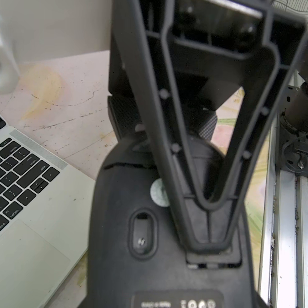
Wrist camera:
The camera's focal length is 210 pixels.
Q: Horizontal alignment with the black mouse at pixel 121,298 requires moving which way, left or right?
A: Going by the photo, left.
